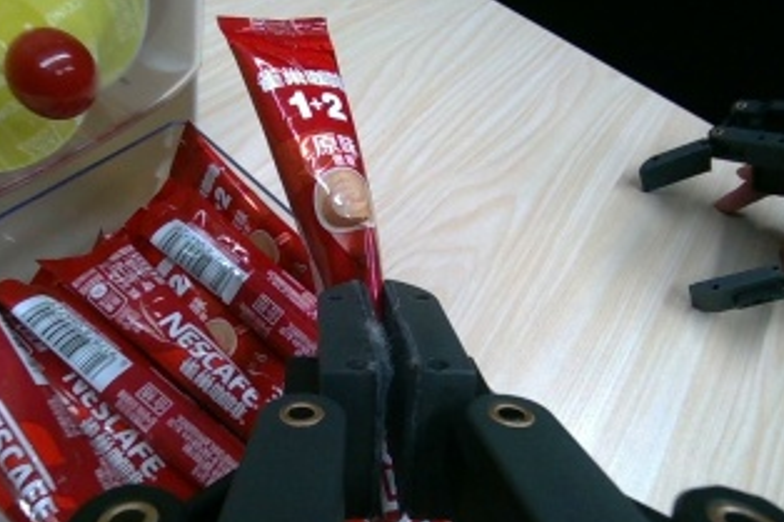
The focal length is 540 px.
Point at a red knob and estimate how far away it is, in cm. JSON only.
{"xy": [51, 73], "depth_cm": 10.6}
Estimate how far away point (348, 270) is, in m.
0.114
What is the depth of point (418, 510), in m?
0.080
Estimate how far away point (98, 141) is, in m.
0.143
